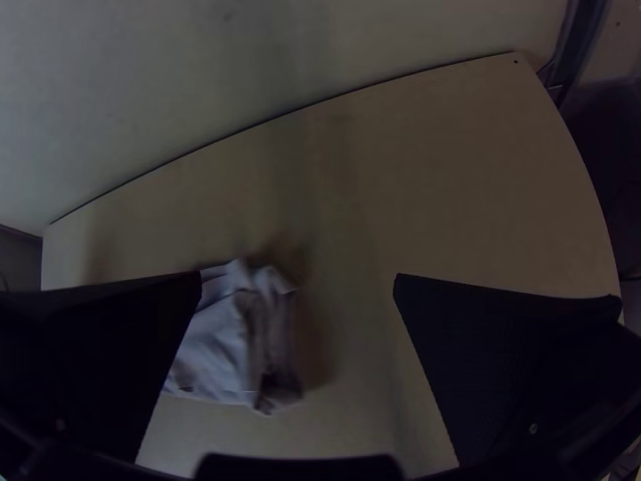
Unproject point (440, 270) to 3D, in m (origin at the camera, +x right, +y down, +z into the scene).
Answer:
(0.136, 0.036, 0.329)

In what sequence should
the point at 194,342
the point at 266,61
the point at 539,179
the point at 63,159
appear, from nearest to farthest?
the point at 539,179 < the point at 266,61 < the point at 194,342 < the point at 63,159

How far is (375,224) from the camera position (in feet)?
1.184

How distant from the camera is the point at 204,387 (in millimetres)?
373

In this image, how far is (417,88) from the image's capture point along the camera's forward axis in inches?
14.74

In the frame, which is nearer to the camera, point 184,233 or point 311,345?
point 311,345

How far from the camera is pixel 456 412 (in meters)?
0.072

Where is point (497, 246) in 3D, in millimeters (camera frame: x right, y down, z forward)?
(204, 12, 312)

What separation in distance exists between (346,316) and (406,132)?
0.793 feet

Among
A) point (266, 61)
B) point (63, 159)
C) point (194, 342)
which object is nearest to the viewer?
point (266, 61)

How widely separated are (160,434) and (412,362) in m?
0.420

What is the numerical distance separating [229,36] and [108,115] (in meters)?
0.238

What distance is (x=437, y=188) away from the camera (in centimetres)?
34.6

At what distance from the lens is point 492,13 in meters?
0.284

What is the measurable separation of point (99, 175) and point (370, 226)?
0.549m

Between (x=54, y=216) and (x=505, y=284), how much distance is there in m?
1.013

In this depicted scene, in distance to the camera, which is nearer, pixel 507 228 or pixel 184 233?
pixel 507 228

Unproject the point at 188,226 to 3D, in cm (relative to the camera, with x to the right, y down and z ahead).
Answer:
(-20.3, -1.8, 44.3)

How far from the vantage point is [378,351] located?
13.05 inches

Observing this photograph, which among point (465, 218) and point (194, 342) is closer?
point (465, 218)

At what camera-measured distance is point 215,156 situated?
454mm

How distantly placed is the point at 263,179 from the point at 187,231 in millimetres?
148

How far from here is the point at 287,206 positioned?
0.398 m
